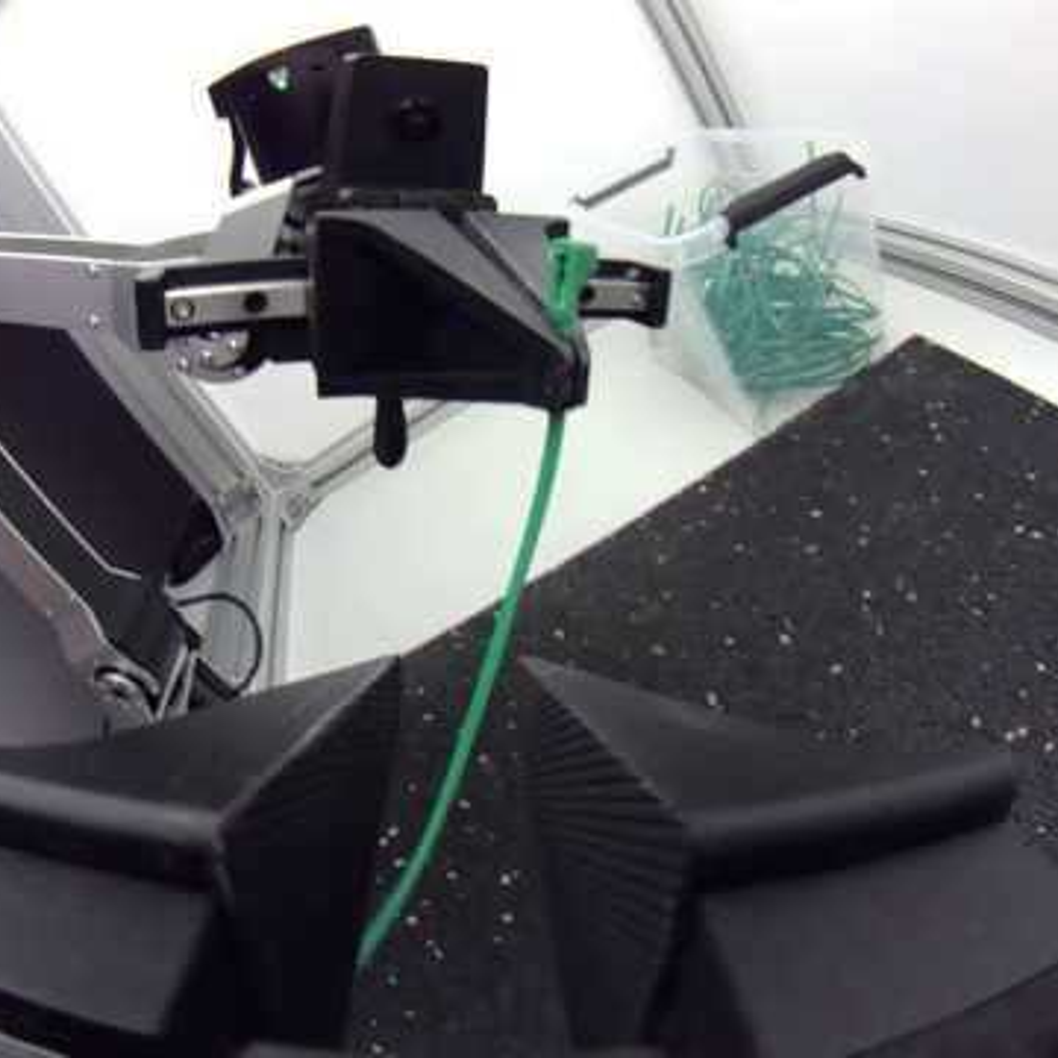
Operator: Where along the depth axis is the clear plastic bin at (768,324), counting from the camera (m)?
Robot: 0.417 m.
